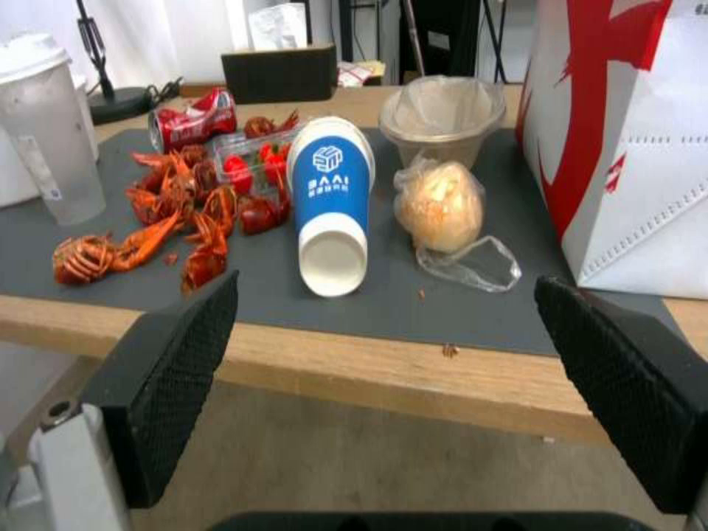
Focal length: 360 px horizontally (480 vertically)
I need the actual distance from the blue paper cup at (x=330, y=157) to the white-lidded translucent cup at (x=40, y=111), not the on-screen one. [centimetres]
32.3 cm.
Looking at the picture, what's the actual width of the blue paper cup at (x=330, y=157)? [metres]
0.065 m.
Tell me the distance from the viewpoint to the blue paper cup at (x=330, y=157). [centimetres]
32.2 cm.
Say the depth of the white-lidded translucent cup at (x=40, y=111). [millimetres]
379 mm.
